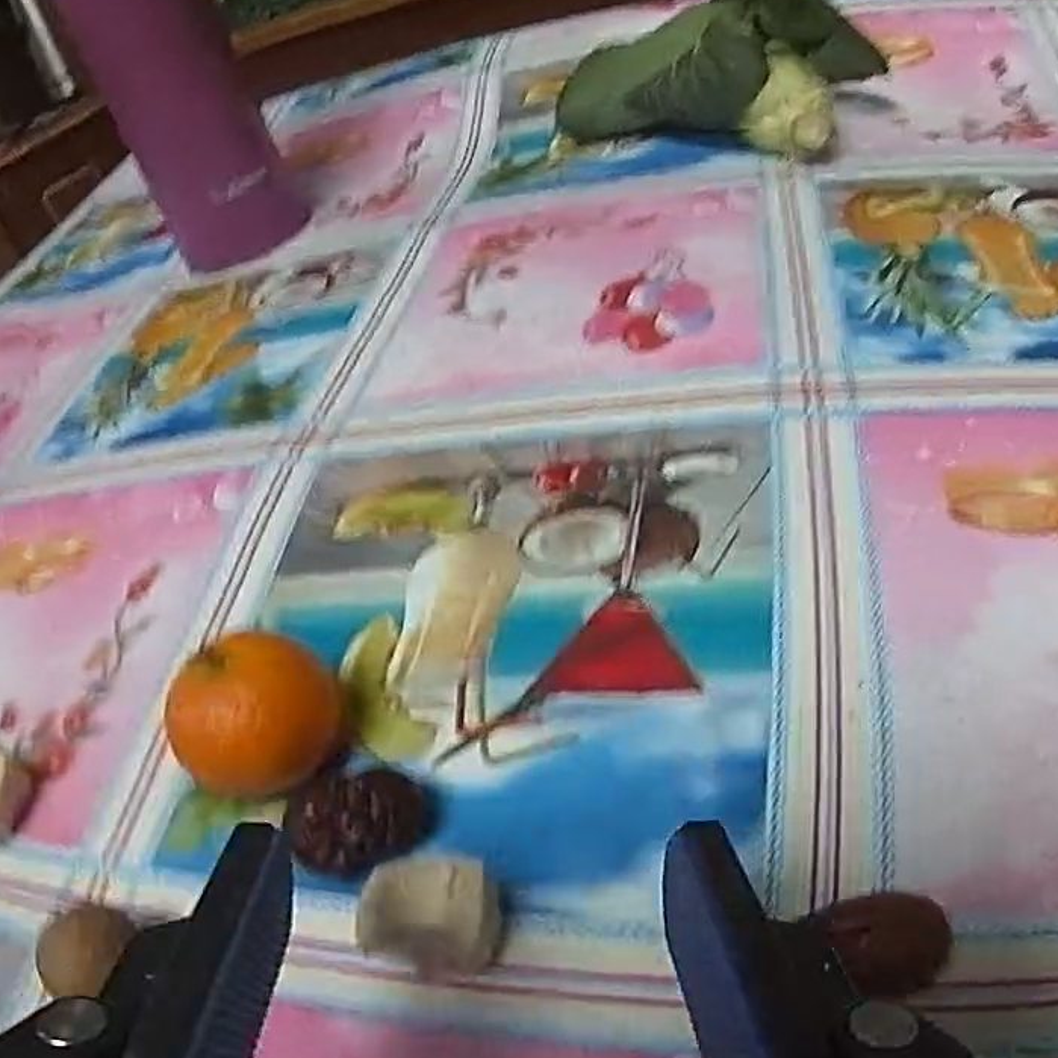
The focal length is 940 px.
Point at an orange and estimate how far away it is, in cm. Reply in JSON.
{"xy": [253, 710], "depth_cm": 17.3}
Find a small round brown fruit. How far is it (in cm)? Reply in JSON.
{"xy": [87, 945], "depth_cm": 15.7}
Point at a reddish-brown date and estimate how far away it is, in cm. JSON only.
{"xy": [893, 937], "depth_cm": 12.3}
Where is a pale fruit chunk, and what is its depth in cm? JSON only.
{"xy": [432, 914], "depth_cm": 14.1}
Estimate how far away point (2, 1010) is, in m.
0.170
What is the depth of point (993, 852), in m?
0.135
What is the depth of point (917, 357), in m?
0.222
